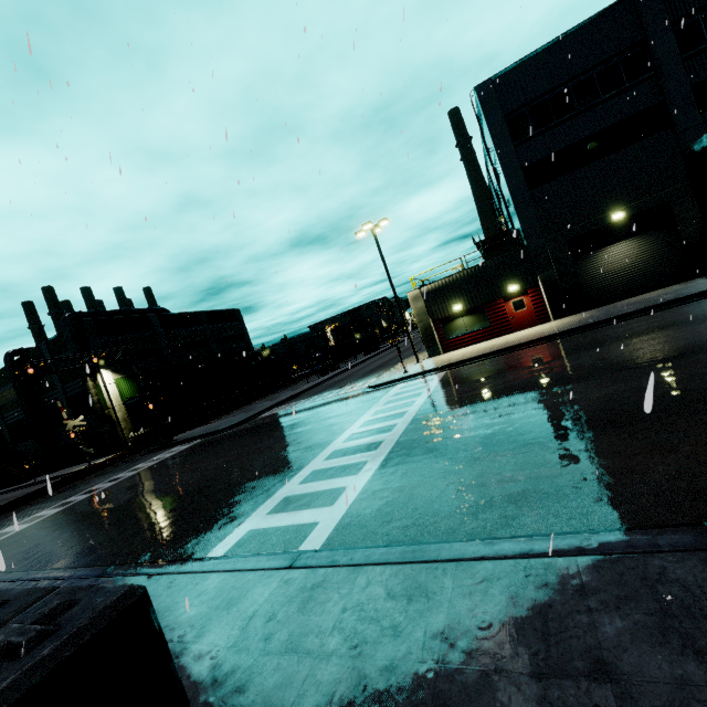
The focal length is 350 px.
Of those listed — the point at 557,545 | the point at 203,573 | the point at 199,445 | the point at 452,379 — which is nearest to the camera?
the point at 557,545

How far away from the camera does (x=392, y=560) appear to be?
14.9 feet

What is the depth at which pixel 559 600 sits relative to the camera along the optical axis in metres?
3.21

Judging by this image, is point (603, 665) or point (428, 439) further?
point (428, 439)

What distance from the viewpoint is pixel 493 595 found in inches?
138

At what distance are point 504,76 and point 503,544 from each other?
2594cm

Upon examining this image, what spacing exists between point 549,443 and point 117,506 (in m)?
16.1

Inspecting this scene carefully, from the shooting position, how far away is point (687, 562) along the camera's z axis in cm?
314

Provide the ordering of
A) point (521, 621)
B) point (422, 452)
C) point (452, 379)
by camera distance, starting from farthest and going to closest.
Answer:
point (452, 379)
point (422, 452)
point (521, 621)

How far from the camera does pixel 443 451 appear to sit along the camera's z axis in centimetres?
828

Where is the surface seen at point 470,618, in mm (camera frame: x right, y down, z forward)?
(1105, 2508, 3352)

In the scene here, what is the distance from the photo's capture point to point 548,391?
988cm

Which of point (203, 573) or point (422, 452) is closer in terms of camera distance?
point (203, 573)

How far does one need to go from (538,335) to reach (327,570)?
681 inches

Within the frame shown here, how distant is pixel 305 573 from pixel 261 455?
10060 millimetres

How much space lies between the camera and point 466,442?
328 inches

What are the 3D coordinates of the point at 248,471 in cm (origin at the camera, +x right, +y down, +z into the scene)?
(-381, 424, 1275)

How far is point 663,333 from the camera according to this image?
11672 mm

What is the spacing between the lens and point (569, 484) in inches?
210

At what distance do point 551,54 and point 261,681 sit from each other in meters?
28.4

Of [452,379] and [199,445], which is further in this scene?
[199,445]

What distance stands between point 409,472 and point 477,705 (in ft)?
17.0

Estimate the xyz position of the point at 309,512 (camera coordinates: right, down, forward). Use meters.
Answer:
(-0.93, 3.38, 7.55)
